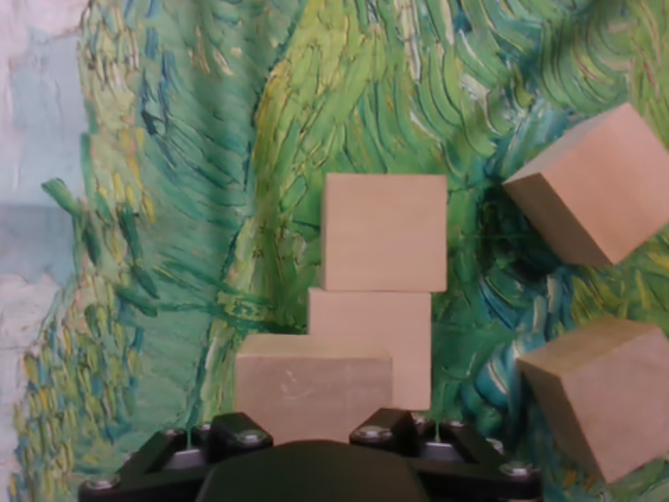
the spot at pixel (20, 430) depth (cm): 35.1
the held block located at (314, 393) camera range (cm): 22.7
depth reading for the spot at pixel (319, 326) (cm): 30.8
the spot at pixel (343, 170) z distance from camera (cm): 36.7
Euclidean the held block located at (314, 393)–the spot at pixel (20, 430) (cm): 21.4
depth to the spot at pixel (289, 287) (cm): 36.3
depth at the spot at pixel (600, 190) (cm): 31.8
